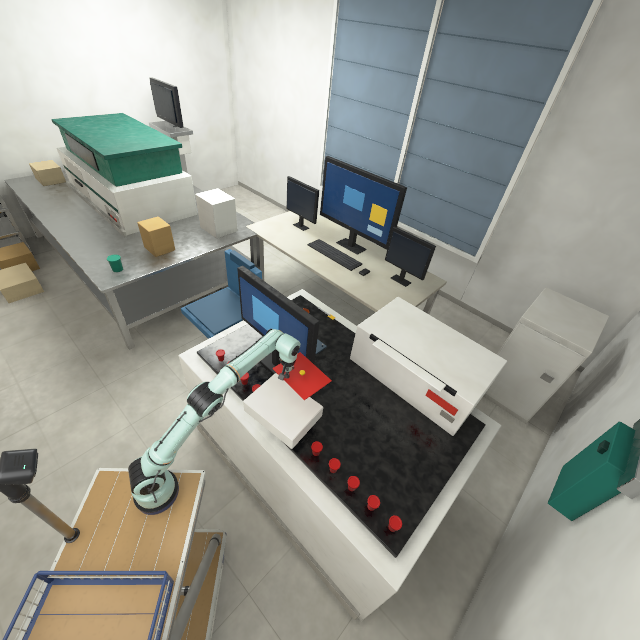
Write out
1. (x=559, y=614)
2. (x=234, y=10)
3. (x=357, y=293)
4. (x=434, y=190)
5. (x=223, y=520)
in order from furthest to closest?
(x=234, y=10)
(x=434, y=190)
(x=357, y=293)
(x=223, y=520)
(x=559, y=614)

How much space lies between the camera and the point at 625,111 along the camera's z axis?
2542 mm

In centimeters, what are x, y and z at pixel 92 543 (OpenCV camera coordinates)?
(-87.1, 85.6, 130.9)

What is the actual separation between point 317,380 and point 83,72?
488.6 cm

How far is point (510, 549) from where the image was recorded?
2.037 metres

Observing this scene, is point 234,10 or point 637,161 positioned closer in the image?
point 637,161

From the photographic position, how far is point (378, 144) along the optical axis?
3.947 m

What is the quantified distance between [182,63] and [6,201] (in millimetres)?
2879

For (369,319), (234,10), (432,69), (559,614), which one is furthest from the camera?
(234,10)

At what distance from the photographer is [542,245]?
10.865 feet

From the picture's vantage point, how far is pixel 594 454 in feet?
4.815

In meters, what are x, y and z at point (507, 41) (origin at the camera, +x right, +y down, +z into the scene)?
(1.515, -2.251, 2.764)

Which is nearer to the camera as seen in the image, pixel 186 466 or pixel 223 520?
pixel 223 520

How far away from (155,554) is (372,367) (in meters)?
1.395

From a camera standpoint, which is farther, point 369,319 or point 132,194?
point 132,194

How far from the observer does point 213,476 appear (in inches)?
97.25

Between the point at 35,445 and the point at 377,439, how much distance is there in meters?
2.511

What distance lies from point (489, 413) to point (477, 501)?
0.850 m

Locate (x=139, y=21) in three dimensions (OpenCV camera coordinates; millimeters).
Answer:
(-2186, -3615, 4141)

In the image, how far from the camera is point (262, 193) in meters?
5.981

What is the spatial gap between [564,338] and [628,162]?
1492mm

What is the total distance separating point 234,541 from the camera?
86.09 inches

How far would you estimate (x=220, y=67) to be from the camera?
5.077m
